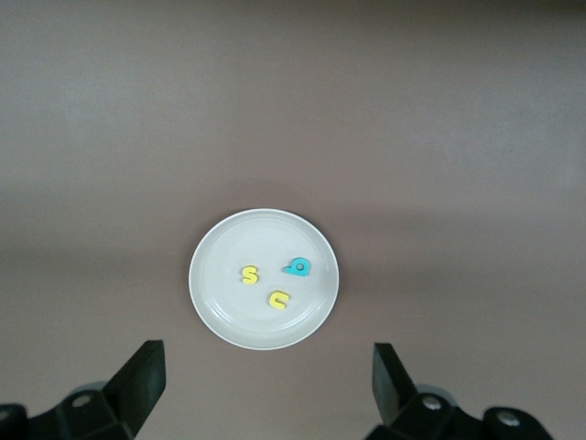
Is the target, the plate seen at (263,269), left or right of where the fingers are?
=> Going by the photo, left.
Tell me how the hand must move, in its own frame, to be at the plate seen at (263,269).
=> It's 3.0 cm to the left, 4.4 cm down and 32.0 cm forward.
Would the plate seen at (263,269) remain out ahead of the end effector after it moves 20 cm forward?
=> Yes.
